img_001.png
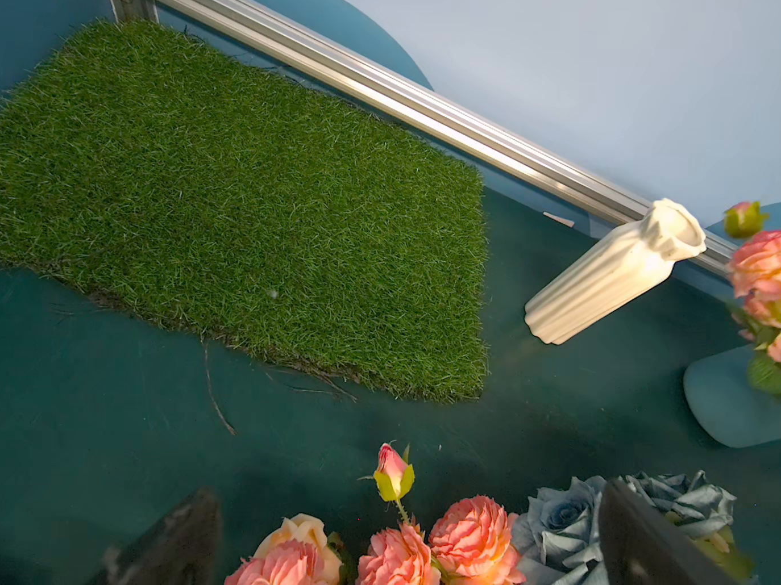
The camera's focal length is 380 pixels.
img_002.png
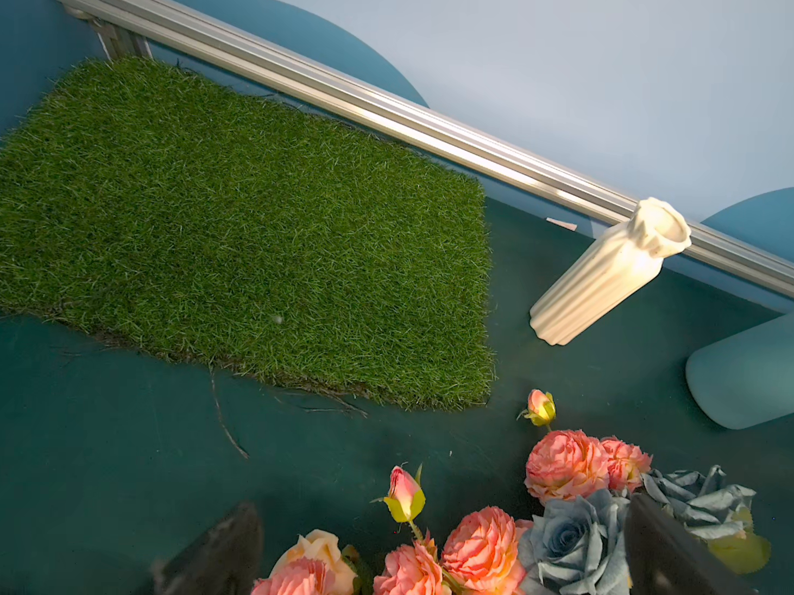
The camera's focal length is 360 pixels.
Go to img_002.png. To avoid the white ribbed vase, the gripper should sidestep left.
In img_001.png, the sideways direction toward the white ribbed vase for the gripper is right.
